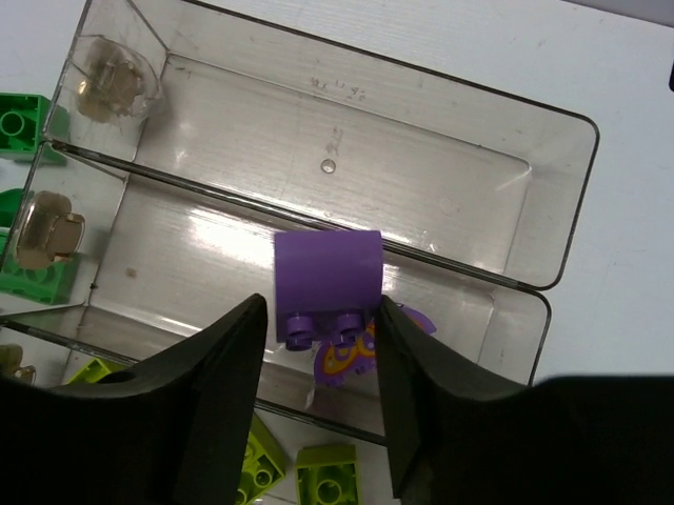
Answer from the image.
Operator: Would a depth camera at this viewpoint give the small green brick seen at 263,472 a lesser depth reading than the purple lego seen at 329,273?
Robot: no
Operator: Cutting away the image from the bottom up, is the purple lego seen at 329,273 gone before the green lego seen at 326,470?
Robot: no
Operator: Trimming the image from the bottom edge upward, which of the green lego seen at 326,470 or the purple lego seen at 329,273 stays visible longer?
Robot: the purple lego
